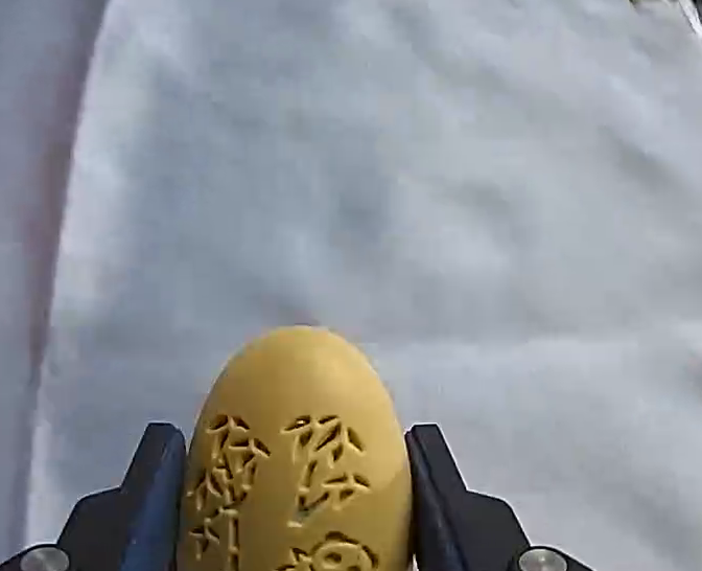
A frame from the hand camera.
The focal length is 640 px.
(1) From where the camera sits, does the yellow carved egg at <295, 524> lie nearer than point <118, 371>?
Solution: yes
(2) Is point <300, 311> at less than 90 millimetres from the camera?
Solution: no
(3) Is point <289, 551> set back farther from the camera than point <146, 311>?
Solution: no
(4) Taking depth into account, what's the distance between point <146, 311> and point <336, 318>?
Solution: 42 millimetres
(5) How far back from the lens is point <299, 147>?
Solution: 153 millimetres
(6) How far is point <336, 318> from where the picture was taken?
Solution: 141 millimetres
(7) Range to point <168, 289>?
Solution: 138 millimetres
